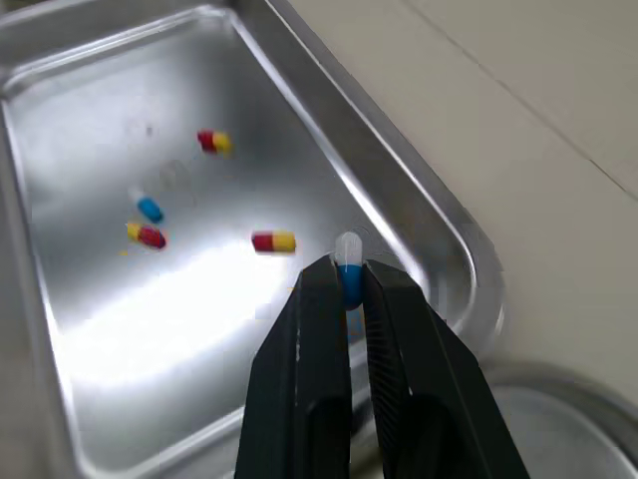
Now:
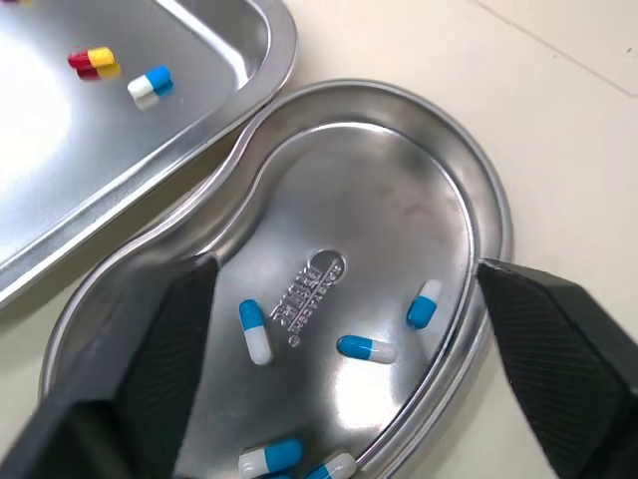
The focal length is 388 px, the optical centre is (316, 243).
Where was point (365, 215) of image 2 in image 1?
out of view
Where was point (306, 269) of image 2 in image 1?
out of view
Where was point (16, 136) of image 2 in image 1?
[189, 317]
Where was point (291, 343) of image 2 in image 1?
out of view
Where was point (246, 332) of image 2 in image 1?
out of view
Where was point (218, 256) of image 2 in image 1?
out of view
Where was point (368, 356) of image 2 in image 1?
out of view
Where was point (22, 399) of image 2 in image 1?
out of view
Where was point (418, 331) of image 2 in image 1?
out of view
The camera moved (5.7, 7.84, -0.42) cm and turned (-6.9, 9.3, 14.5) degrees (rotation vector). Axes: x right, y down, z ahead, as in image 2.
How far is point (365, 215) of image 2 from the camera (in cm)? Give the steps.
Same point in image 1: out of view, so can't triangulate
Depth ~ 16.2 cm
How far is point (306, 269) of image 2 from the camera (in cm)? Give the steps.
Same point in image 1: out of view, so can't triangulate
Depth ~ 15.3 cm
